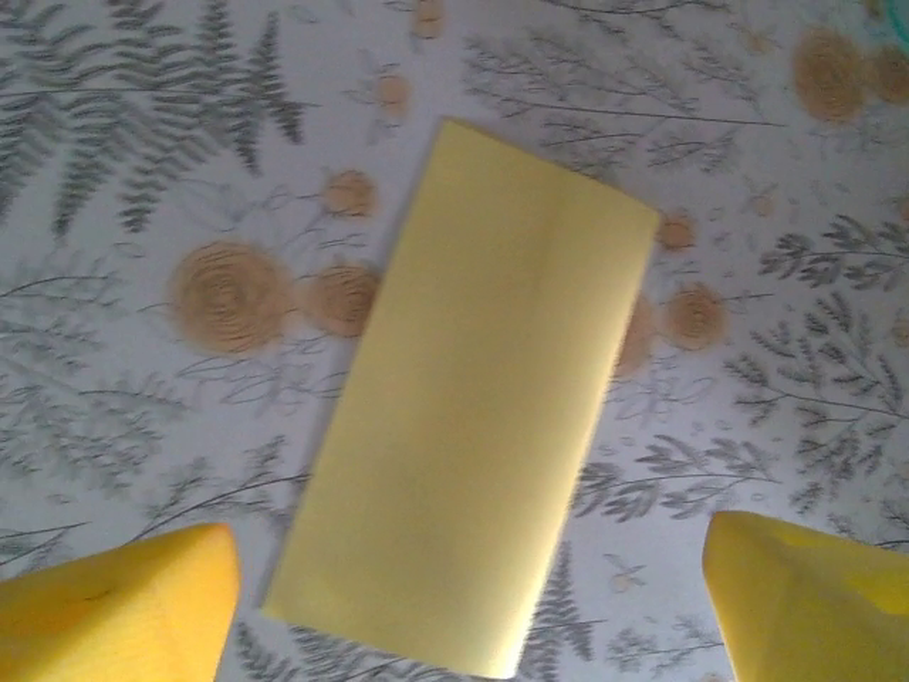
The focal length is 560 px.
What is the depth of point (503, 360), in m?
0.218
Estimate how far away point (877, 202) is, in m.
0.270
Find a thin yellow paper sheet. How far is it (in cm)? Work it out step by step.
Position in the image: (423, 536)
Endpoints: (386, 648), (545, 162)
Span in pixels = √((545 - 386)² + (648 - 162)²) = 511 px
Physical span ≈ 19.8 cm
Depth = focal length × physical span / span in pixels = 560 × 19.8 / 511 = 21.7 cm
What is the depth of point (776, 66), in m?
0.258
